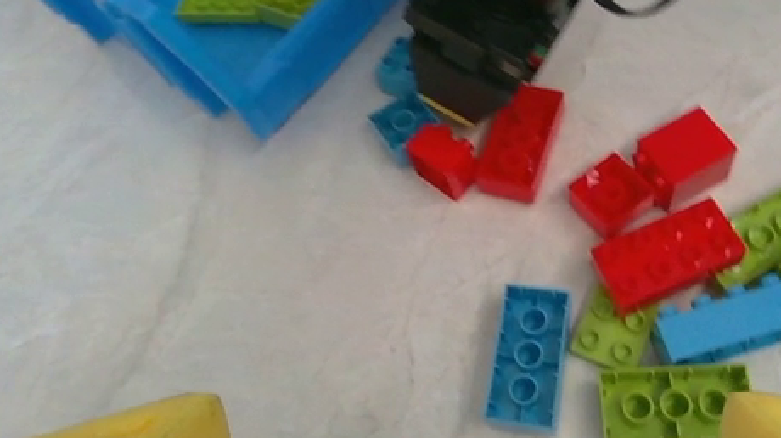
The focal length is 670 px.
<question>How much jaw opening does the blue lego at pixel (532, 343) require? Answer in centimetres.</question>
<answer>3.1</answer>
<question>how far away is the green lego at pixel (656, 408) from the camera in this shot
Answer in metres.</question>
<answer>0.290</answer>
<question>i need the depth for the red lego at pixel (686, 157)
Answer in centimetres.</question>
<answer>32.9</answer>
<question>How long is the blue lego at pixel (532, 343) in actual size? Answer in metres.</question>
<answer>0.064</answer>
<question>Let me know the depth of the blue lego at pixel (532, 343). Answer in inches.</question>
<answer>12.1</answer>
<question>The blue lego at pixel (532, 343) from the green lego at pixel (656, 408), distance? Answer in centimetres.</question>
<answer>6.0</answer>
